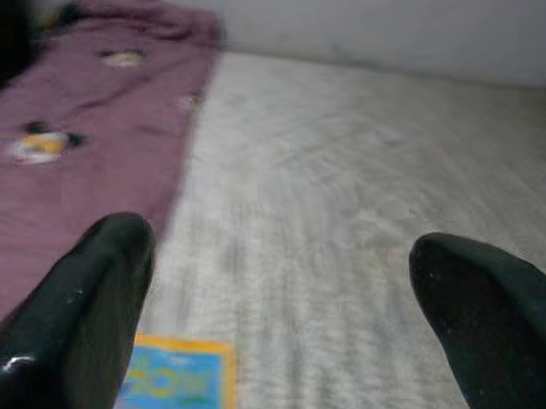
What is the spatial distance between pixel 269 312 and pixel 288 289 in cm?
5.1

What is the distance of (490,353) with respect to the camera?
74 millimetres

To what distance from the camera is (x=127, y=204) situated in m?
0.639

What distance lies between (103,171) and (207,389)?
0.437 metres

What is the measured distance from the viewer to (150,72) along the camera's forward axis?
41.64 inches

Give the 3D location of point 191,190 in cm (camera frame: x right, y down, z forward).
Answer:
(-14.6, -2.5, 73.4)

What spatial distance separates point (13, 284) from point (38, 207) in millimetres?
158

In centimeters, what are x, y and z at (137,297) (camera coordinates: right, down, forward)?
(-3.0, 2.1, 9.1)

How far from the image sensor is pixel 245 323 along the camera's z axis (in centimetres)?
51.9

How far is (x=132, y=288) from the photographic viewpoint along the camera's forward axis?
0.086m

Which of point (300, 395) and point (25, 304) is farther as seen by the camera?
point (300, 395)

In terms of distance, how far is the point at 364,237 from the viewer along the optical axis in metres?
0.696

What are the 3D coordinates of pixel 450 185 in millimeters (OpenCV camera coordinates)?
(374, -40, 884)

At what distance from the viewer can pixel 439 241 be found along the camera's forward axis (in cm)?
9.3

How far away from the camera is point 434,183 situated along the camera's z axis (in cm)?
88.1

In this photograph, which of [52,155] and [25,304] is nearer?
[25,304]

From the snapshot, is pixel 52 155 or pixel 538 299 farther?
pixel 52 155

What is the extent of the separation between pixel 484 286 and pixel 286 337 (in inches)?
18.15

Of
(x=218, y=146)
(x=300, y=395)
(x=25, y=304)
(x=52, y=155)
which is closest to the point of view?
(x=25, y=304)

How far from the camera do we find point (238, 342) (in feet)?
1.623

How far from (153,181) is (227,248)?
189 mm

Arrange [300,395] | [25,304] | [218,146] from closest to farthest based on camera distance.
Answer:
[25,304] → [300,395] → [218,146]

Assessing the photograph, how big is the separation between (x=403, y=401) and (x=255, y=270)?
252mm
